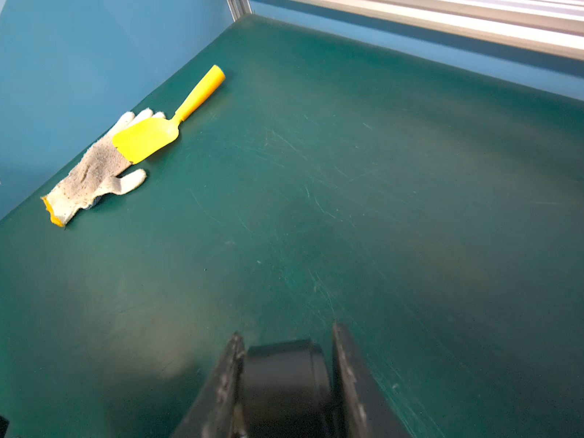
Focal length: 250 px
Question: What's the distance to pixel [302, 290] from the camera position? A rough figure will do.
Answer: Somewhere near 24 cm.

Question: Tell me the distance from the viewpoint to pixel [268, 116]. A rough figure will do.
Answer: Roughly 36 cm.

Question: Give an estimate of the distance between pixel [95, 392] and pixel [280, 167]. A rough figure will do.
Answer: ~29 cm

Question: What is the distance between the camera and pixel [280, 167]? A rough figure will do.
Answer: 31 cm, roughly.

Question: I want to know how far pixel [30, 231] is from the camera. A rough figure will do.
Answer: The camera is 36 cm from pixel [30, 231].

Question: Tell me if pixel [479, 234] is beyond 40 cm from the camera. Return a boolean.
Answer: false

